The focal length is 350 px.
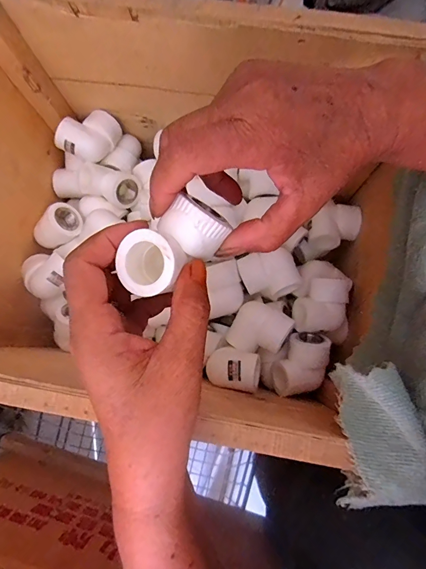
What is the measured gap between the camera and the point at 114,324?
171 mm

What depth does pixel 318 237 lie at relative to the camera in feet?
1.339

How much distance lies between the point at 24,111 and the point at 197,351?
1.136ft

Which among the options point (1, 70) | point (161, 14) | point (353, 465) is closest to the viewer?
point (353, 465)

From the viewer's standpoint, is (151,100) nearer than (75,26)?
No

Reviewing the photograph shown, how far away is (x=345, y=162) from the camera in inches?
7.50

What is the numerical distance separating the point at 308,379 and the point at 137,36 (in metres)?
0.338

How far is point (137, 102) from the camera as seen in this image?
0.388 metres

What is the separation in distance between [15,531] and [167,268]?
1.179 ft

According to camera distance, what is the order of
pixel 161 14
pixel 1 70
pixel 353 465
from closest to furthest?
pixel 353 465
pixel 161 14
pixel 1 70

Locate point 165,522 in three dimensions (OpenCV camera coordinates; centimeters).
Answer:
(-2.3, 11.7, 17.3)

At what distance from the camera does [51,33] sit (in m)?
0.303

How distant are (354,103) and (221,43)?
0.605 ft

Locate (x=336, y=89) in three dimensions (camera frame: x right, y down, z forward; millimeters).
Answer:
(65, -102, 185)

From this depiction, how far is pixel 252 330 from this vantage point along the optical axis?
1.189 ft

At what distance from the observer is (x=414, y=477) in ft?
0.649

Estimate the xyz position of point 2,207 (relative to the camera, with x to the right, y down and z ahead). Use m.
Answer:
(-0.215, -0.078, 0.360)

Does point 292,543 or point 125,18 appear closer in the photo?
point 125,18

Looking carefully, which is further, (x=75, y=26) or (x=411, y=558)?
(x=411, y=558)

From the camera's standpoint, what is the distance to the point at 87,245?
18.3 cm

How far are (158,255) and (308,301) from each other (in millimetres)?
227

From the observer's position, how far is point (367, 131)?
0.619 feet

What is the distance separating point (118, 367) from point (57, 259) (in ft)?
0.839
